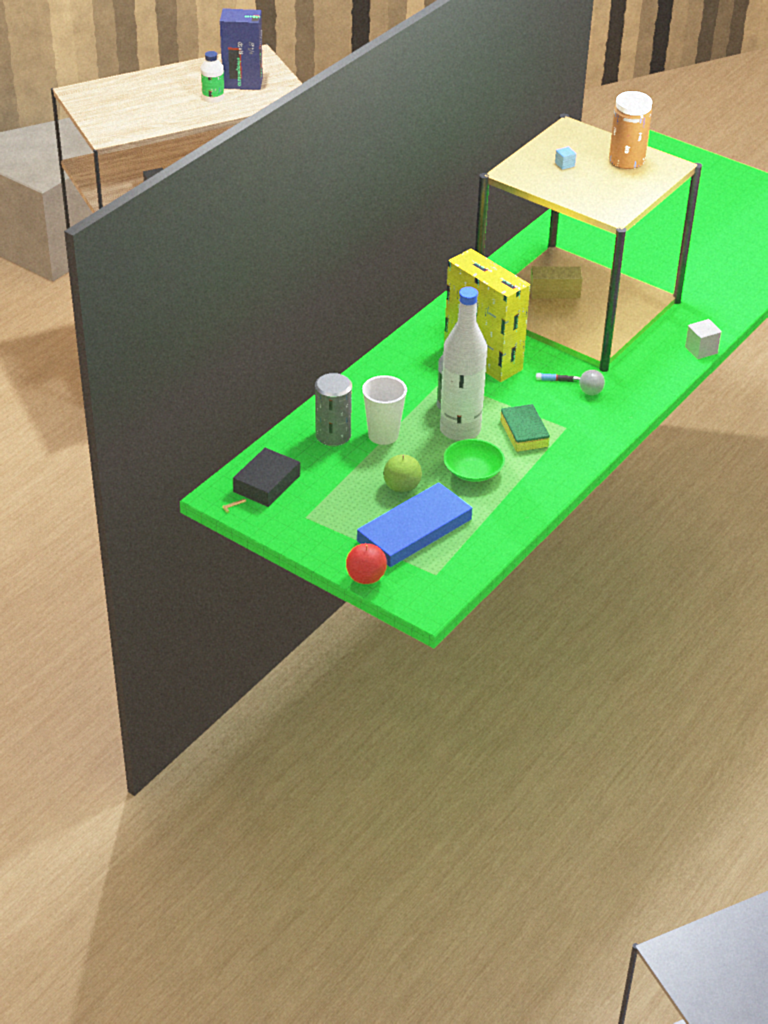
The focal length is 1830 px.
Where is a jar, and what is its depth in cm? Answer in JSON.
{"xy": [630, 130], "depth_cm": 339.8}
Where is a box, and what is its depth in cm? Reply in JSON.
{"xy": [492, 310], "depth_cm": 339.6}
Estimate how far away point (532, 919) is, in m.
3.682
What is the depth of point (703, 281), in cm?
374.2
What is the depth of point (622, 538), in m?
4.536
